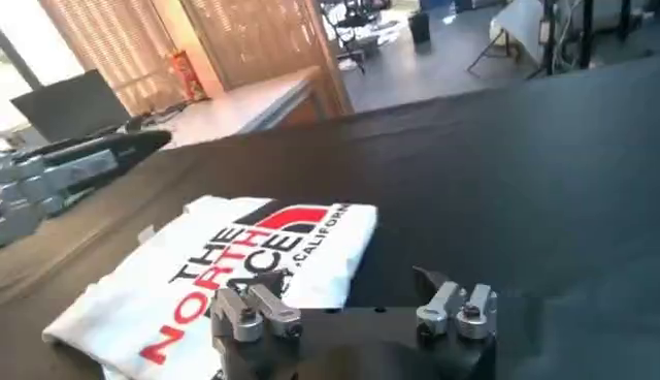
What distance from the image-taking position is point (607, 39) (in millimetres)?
2651

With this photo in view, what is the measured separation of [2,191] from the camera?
0.477 ft

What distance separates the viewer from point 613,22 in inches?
109.95

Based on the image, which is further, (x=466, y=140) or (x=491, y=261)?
(x=466, y=140)

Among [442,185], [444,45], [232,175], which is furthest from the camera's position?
[444,45]

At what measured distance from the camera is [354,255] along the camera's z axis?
29.3 centimetres

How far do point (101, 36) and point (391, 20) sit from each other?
17.537 ft

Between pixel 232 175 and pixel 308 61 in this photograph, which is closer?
pixel 232 175

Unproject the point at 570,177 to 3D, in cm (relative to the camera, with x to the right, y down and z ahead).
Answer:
(21.7, -1.6, 30.2)

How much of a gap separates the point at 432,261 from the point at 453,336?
0.497ft

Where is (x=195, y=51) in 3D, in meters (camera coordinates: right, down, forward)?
(-0.620, -0.647, 1.510)

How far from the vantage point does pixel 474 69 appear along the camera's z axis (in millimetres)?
3092

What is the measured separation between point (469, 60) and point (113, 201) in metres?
3.52

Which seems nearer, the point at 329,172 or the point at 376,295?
the point at 376,295

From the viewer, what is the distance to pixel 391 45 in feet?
17.00

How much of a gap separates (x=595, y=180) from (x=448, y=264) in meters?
0.15

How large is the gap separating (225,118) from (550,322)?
95.4cm

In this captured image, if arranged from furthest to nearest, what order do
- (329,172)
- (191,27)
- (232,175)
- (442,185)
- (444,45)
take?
(444,45) → (191,27) → (232,175) → (329,172) → (442,185)

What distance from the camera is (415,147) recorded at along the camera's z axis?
45.1cm

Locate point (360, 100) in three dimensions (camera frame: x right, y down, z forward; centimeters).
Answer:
(28.9, -96.5, 346.5)

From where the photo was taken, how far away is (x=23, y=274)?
529 millimetres

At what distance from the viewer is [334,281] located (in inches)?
10.65

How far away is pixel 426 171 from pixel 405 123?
6.24 inches
